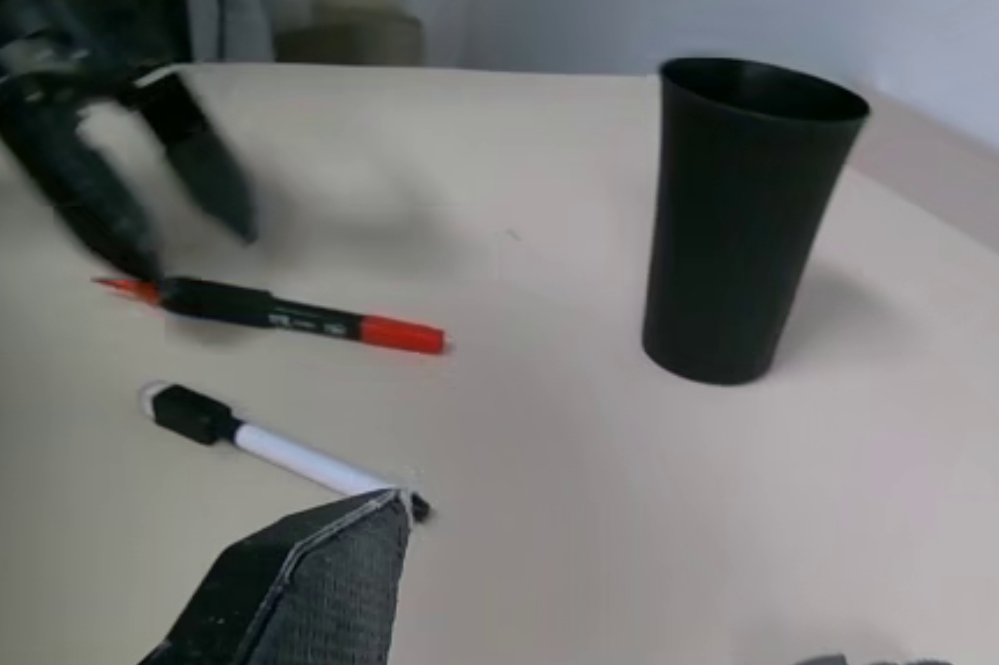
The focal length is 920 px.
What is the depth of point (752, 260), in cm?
35.2
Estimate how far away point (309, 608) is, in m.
0.075
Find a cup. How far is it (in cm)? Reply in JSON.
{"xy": [745, 221], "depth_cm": 34.0}
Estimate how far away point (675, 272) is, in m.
0.361
